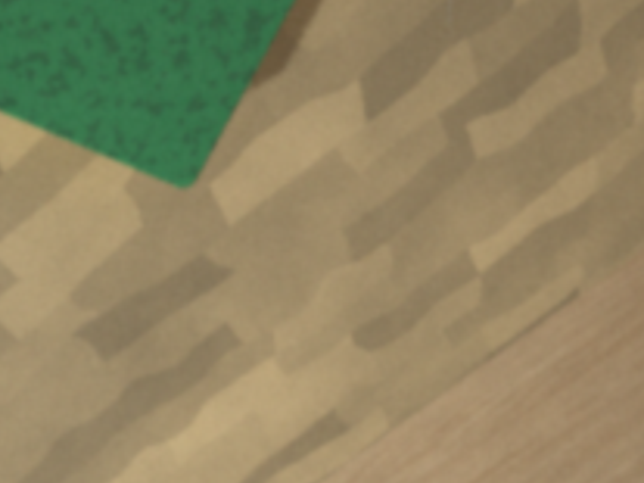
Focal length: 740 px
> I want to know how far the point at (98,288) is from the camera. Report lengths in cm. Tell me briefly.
The point at (98,288) sits about 22.0 cm away.
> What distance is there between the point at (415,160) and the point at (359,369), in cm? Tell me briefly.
Best guess: 8.6 cm.
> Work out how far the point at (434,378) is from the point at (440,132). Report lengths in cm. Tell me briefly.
They're about 11.4 cm apart.
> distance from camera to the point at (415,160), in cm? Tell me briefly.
26.3 cm or so.
